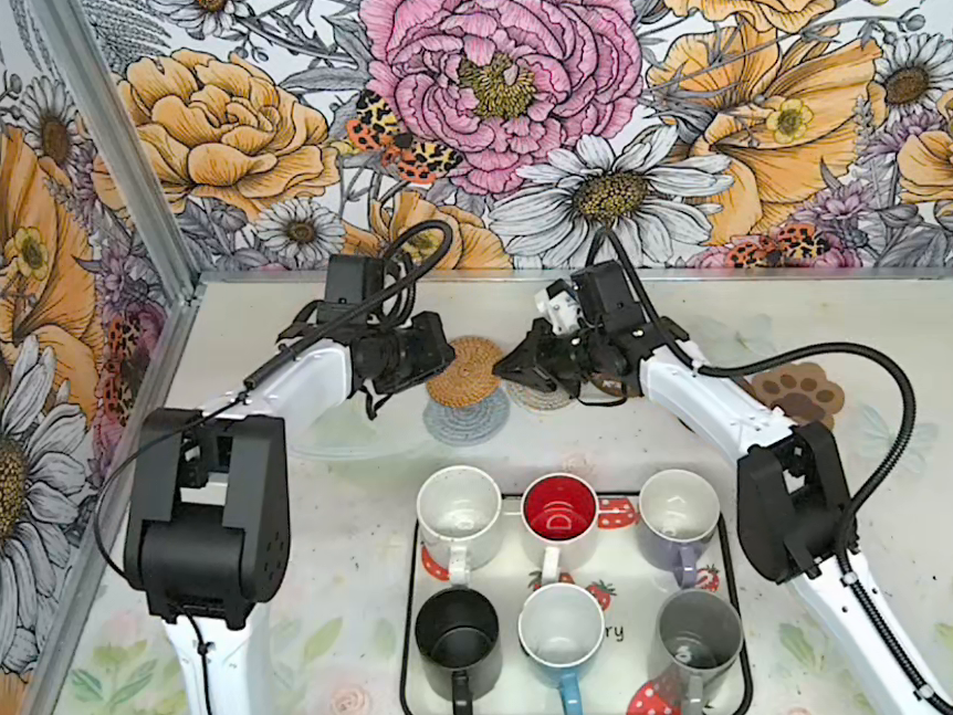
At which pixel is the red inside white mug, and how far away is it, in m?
(559, 511), 0.965 m
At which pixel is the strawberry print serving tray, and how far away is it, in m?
(611, 641), 0.892 m
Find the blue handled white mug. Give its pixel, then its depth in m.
(561, 627), 0.859 m
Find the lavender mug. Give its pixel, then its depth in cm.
(678, 514), 96.9 cm
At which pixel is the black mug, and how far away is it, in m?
(457, 637), 0.875 m
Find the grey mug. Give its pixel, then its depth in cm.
(701, 633), 85.1 cm
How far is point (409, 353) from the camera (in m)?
0.913
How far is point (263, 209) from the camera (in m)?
1.205
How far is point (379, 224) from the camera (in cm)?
122.5
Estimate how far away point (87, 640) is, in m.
0.894
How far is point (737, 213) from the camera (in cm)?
121.2
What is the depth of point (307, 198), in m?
1.193
